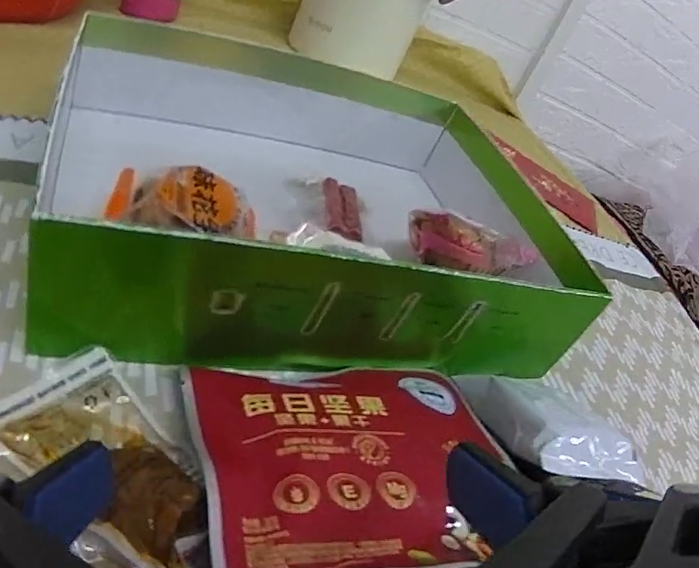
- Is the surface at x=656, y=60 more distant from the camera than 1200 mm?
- No.
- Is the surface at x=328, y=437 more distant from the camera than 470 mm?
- No.
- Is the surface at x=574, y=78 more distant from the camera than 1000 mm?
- No.
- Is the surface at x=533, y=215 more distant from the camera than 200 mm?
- Yes.
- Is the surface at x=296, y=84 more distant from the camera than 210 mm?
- Yes.
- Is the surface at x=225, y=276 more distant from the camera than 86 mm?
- Yes.
